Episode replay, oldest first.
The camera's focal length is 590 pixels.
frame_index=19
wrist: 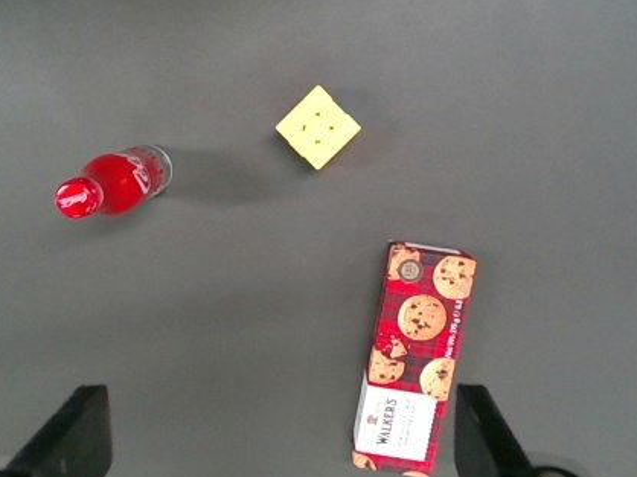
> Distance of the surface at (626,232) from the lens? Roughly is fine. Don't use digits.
sixty-two centimetres
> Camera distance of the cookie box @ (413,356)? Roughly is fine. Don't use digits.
sixty centimetres
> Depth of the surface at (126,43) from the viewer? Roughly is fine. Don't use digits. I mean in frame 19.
fifty-seven centimetres
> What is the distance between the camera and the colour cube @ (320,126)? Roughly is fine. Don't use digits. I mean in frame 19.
fifty-four centimetres
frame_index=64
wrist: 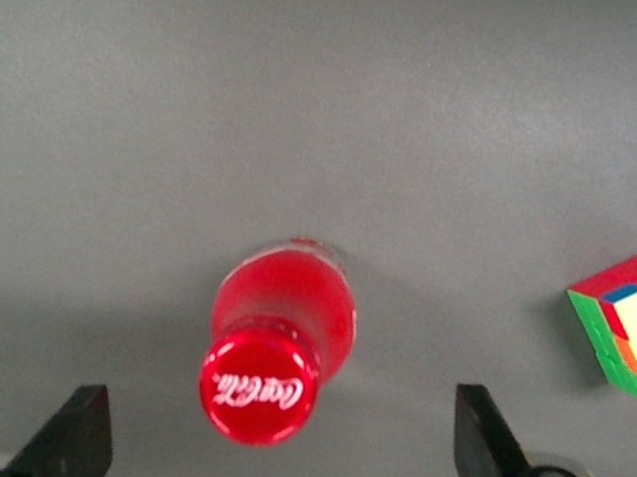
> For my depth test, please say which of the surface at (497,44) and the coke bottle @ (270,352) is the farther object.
the surface at (497,44)
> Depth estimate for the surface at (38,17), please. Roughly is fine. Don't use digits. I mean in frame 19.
fifty-six centimetres
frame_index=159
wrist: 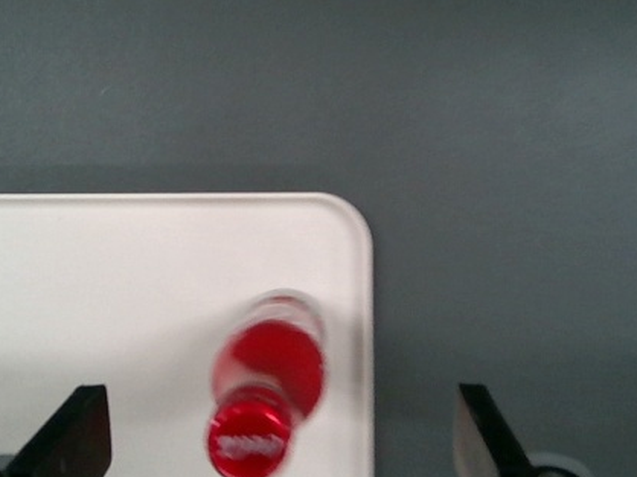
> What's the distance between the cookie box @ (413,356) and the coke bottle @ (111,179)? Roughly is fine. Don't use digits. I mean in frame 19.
thirty-four centimetres
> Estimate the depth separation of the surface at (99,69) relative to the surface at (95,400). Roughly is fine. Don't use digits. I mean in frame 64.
eighteen centimetres
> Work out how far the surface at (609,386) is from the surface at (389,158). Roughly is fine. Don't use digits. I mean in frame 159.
twenty centimetres
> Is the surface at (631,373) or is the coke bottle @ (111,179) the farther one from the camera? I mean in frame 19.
the surface at (631,373)
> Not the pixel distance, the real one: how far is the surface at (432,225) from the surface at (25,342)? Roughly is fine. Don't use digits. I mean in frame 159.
twenty-seven centimetres
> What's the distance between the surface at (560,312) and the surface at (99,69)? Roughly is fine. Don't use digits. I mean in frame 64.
twenty-nine centimetres
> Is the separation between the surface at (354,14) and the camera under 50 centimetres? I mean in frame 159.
yes
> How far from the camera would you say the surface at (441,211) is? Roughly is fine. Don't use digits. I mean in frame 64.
thirty-two centimetres
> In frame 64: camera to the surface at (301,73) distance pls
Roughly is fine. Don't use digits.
thirty-two centimetres
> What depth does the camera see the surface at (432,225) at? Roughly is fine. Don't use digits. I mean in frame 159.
thirty-eight centimetres
